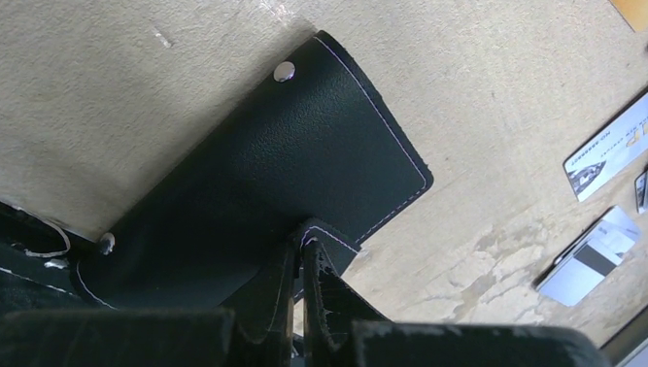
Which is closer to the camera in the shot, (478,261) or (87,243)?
(87,243)

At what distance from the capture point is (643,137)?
0.836ft

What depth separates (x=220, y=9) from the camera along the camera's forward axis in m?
0.101

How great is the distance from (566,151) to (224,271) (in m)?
0.186

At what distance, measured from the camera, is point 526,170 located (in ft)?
0.714

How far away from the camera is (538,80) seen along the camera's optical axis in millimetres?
178

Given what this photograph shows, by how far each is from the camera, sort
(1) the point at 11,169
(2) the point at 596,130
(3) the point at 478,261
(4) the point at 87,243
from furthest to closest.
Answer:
(3) the point at 478,261 → (2) the point at 596,130 → (4) the point at 87,243 → (1) the point at 11,169

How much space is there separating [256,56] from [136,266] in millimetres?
72

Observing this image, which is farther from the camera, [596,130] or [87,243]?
[596,130]

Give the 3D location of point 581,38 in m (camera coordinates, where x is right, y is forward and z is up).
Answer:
(0.104, 0.175, 0.059)

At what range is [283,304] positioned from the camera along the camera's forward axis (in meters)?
0.086

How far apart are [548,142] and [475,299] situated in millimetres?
124

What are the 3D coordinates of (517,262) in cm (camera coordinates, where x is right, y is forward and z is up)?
(12.6, 28.3, -5.2)

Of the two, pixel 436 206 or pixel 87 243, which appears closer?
pixel 87 243

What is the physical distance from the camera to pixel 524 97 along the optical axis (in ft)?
0.591

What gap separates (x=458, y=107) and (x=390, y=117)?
40 millimetres

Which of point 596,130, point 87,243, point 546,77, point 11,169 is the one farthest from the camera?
point 596,130

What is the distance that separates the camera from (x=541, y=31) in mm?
161

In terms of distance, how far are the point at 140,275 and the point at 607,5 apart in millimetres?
200

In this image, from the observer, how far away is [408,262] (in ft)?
0.721

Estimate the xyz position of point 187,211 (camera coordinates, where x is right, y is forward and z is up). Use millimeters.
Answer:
(-41, 124, -8)

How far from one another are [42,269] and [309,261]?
0.078 meters

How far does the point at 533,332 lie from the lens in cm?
3.4
